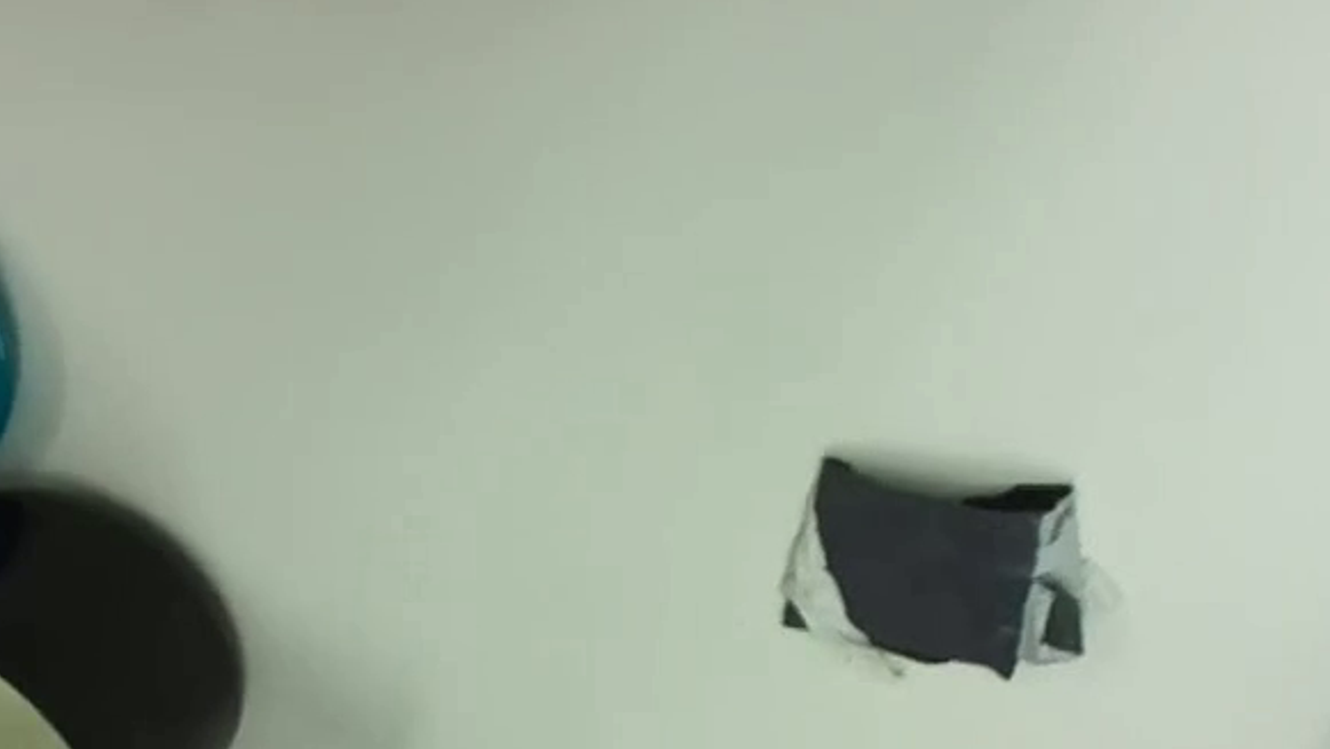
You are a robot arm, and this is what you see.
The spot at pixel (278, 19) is 0in above the work surface.
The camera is 14in above the work surface.
